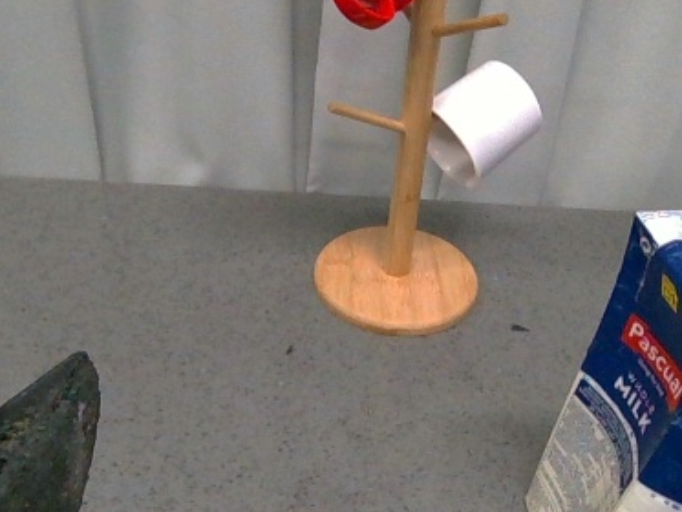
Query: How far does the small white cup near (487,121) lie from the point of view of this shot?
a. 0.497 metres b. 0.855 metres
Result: a.
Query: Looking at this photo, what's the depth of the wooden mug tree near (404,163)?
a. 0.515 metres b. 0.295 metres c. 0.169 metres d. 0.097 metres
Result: a.
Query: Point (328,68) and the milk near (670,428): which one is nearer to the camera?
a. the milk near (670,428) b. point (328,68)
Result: a.
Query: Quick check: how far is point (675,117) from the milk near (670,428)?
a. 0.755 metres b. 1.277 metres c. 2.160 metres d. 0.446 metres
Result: d.
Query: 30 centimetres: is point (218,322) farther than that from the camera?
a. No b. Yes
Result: b.
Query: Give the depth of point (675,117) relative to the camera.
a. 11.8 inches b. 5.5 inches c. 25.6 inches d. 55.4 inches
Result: c.
